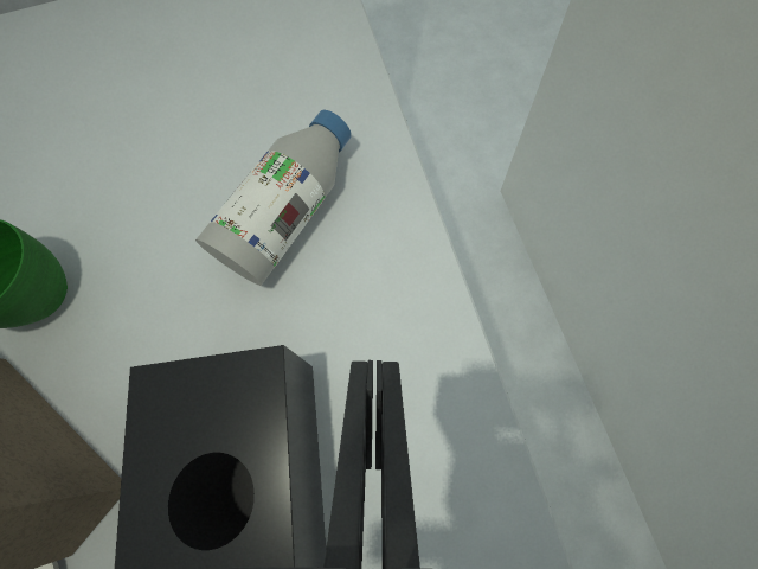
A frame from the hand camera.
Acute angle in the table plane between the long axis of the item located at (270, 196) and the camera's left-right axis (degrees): 59
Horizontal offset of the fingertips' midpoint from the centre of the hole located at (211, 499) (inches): 4
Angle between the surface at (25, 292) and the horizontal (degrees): 87
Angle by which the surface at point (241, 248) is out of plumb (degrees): 58
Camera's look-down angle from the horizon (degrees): 69
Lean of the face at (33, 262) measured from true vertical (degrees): 2
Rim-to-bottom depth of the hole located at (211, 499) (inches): 3
